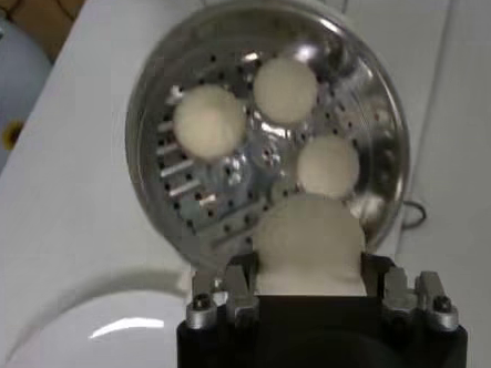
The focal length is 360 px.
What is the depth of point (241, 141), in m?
0.409
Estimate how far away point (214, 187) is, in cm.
40.1
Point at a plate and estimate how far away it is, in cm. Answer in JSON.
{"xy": [109, 340], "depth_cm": 46.8}
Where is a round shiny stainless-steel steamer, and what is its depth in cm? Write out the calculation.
Position in the image: (205, 200)
Endpoints: (126, 146), (401, 113)
Apparent size = √((401 − 126)² + (146 − 113)²) = 277 px
Actual size ≈ 28.6 cm
Depth = focal length × actual size / apparent size = 360 × 28.6 / 277 = 37.2 cm
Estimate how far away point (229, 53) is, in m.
0.421
